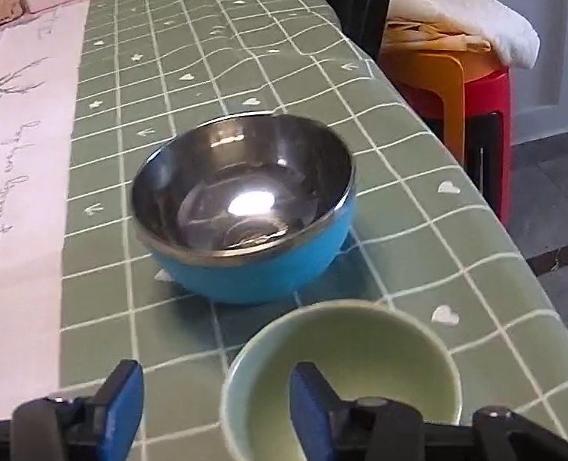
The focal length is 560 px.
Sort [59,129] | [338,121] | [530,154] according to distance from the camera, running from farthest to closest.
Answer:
[530,154] > [59,129] > [338,121]

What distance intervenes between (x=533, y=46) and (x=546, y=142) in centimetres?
67.2

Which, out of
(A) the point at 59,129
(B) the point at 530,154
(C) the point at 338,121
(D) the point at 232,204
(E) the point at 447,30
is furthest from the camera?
(B) the point at 530,154

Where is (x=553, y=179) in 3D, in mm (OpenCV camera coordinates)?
(785, -147, 1509)

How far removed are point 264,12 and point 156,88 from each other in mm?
202

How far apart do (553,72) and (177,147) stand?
4.615 ft

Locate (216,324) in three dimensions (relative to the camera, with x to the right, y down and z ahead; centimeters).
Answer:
(-3.9, 5.5, 32.9)

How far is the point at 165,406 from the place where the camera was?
0.290 metres

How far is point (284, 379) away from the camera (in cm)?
26.0

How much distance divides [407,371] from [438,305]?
0.077 meters

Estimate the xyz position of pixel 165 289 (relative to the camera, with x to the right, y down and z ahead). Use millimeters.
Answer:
(-75, 38, 355)

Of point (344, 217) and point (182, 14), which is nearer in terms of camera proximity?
point (344, 217)

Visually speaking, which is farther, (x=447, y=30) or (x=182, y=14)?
(x=447, y=30)

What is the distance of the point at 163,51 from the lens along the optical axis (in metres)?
0.646

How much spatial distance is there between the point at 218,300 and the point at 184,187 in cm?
7.8

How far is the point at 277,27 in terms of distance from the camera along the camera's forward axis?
638mm

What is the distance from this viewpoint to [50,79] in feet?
2.119

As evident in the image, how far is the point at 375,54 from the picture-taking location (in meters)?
0.661

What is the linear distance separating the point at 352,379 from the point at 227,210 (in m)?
0.130

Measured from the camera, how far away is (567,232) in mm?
1356

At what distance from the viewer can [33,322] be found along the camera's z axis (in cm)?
34.6

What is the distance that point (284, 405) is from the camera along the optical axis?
0.261 m

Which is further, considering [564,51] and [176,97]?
[564,51]
